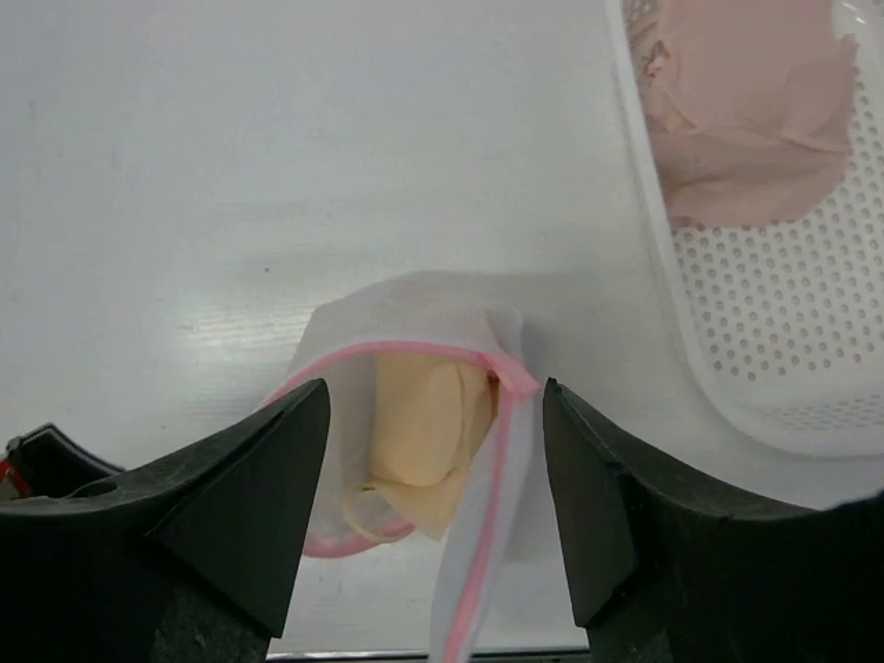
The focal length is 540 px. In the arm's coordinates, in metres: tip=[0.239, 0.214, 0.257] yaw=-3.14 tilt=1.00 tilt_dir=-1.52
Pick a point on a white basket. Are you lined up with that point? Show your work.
White basket: at (778, 304)
Where the gripper would land if lowered vertically: (467, 395)
Offset right in the picture ≈ 0.217 m
Offset up in the picture ≈ 0.065 m
Picture right, in the arm's axes = (cos(yaw), sin(yaw)) = (cos(-3.14), sin(-3.14)) = (-1.000, -0.002)
Picture up, in the arm's axes = (-sin(yaw), cos(yaw)) = (0.002, -1.000)
Move = offset right × picture right + offset up × picture up = 0.217 × (-1.000, -0.002) + 0.065 × (0.002, -1.000) = (-0.217, -0.065) m
Target = tip + move = (0.239, 0.214) + (-0.217, -0.065) = (0.022, 0.149) m
Length of the move = √((-0.217)² + (-0.065)²) = 0.227 m
Lined up (within 0.02 m)? 0.227 ≥ 0.02, so no
